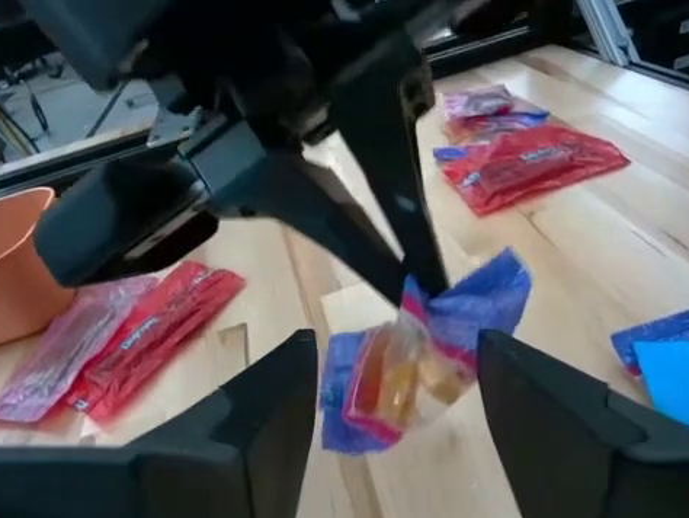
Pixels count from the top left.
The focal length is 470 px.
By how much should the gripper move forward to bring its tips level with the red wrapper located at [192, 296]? about 163 millimetres
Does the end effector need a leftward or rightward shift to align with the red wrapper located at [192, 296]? left
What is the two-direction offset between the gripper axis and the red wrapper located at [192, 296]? 109 millimetres to the left and 58 millimetres down
